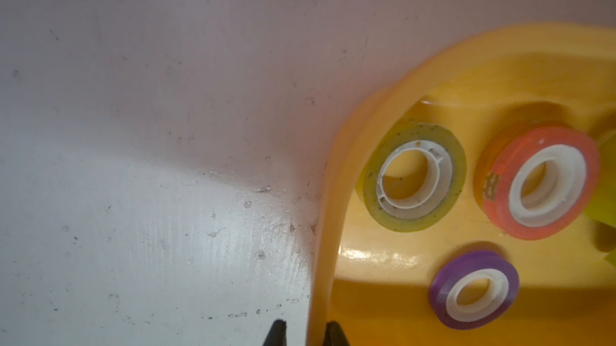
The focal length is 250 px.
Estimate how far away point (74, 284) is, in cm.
14.5
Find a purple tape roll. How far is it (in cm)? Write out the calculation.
Location: (476, 264)
Opposite edges: (435, 311), (513, 267)
Size in the image = sqrt((513 - 435)^2 + (311 - 267)^2) = 90 px
Actual size: about 5.4 cm
Depth = focal length * actual size / size in the image = 250 * 5.4 / 90 = 15.0 cm
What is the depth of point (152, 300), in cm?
15.2
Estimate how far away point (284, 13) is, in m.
0.107
